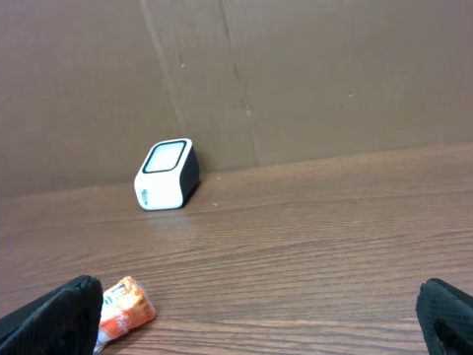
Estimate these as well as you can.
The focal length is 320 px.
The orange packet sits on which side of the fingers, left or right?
left
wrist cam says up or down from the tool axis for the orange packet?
down
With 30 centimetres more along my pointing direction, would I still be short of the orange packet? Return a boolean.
false
